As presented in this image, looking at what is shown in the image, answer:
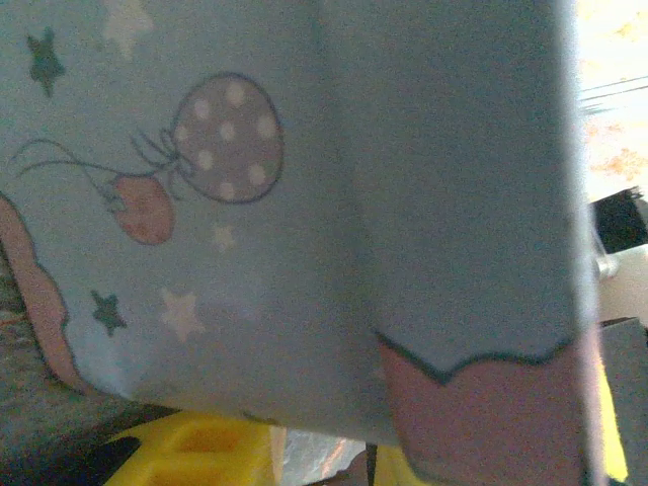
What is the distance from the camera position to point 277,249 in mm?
48

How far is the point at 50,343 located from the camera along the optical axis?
0.211 feet

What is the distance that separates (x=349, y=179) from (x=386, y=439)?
0.035 m

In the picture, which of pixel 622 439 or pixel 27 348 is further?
pixel 622 439

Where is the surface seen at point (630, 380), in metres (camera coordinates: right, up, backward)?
(0.085, -0.037, -0.108)

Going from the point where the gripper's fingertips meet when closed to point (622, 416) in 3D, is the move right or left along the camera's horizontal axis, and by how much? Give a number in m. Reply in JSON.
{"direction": "right", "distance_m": 0.076}

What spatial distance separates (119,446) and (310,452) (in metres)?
0.087

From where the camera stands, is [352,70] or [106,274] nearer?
[352,70]

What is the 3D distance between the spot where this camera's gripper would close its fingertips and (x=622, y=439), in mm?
74

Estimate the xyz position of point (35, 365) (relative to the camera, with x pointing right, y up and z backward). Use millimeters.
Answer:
(-46, -20, -64)

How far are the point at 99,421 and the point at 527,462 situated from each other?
71 mm

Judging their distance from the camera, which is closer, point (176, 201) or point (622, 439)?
point (176, 201)

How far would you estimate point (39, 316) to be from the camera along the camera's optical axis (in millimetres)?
63

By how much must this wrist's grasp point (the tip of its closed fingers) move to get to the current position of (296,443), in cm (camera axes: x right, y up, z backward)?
(-0.9, -3.0, -3.4)

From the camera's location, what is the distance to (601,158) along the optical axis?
2.243ft

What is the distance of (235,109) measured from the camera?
45 mm

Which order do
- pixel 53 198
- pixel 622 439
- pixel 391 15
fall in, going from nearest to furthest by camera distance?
pixel 391 15, pixel 53 198, pixel 622 439

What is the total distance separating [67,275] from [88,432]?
0.031 m

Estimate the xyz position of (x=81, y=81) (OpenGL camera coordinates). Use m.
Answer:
(-0.030, 0.021, -0.050)

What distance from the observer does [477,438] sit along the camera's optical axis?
0.042 meters

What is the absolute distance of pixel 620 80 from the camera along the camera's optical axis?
66.8 centimetres

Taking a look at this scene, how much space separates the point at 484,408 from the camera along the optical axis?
1.60 inches

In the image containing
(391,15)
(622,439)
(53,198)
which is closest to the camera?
(391,15)

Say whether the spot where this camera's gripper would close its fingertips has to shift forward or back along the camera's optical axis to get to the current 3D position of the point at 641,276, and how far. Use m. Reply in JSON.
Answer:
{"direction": "forward", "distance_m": 0.068}

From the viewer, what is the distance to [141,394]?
0.063 meters

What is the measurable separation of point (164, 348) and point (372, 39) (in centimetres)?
4.9
